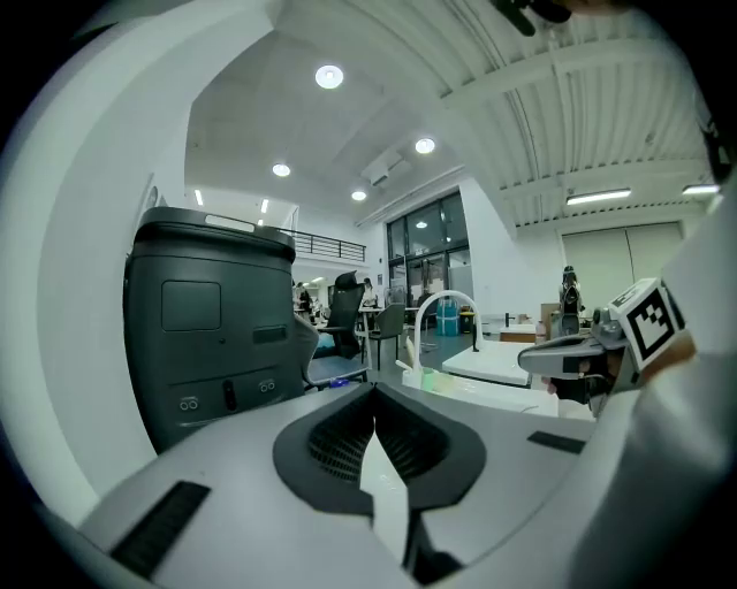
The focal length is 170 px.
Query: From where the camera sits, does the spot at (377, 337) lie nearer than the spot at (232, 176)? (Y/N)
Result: Y
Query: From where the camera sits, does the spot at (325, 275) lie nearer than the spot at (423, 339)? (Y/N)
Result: N
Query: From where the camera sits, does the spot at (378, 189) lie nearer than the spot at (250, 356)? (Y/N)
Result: N
